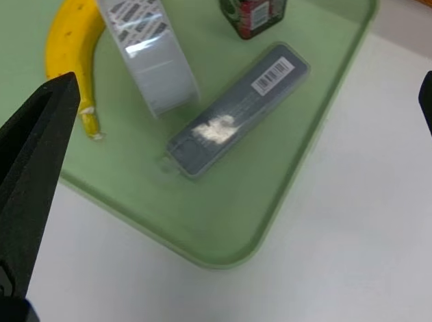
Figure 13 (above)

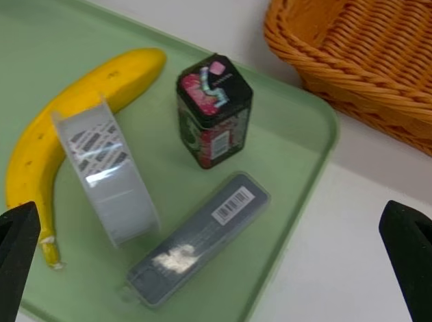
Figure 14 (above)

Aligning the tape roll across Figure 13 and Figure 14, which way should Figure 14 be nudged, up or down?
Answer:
up
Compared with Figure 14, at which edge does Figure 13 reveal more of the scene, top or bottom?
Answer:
bottom
